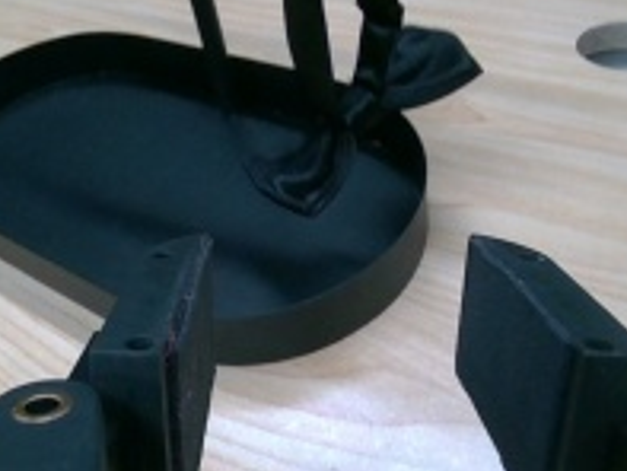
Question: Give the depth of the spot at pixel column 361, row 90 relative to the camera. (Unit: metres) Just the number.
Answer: 0.264

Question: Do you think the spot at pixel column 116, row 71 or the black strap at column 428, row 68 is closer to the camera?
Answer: black strap at column 428, row 68

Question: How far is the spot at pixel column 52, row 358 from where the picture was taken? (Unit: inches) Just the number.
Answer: 11.0

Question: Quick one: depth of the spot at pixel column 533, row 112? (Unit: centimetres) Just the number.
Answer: 35.4

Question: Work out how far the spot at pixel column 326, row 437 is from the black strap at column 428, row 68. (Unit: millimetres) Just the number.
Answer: 141

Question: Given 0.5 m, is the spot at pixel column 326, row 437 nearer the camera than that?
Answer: Yep.

